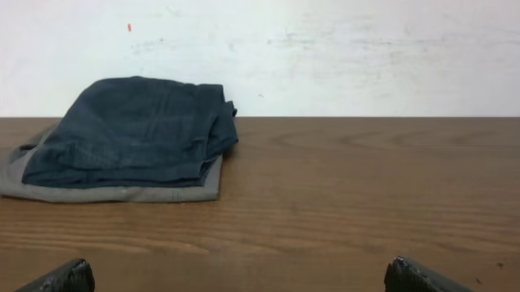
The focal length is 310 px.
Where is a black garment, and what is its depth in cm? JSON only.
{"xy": [144, 133], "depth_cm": 45.2}
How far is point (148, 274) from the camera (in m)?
0.297
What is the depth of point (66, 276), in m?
0.081
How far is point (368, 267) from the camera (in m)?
0.303
